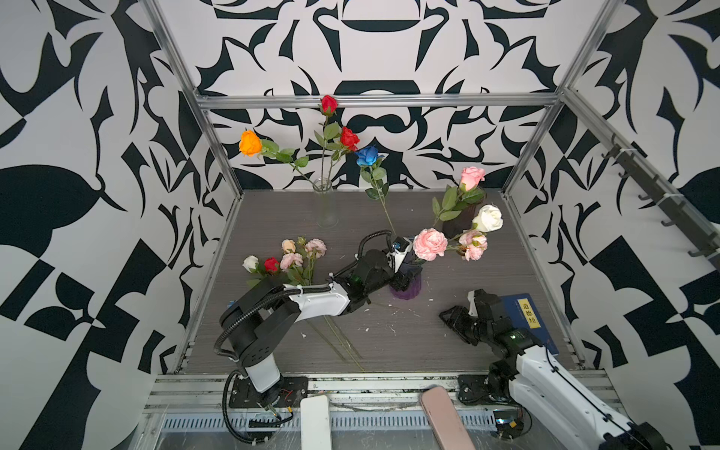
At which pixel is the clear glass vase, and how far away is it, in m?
(327, 210), 1.112 m
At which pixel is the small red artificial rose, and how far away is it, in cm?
(329, 104), 90.5 cm
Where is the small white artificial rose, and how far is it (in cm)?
(251, 263), 96.7 cm
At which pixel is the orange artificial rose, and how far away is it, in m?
(252, 144), 0.774 m
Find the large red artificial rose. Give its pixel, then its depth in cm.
(349, 140), 93.8 cm
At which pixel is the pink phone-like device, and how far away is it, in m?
(447, 426), 0.681 m
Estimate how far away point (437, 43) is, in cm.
84.0
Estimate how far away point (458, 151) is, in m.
1.15
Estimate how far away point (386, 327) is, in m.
0.87
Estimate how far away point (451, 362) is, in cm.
80.6
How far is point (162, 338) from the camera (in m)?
0.81
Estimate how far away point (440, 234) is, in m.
0.68
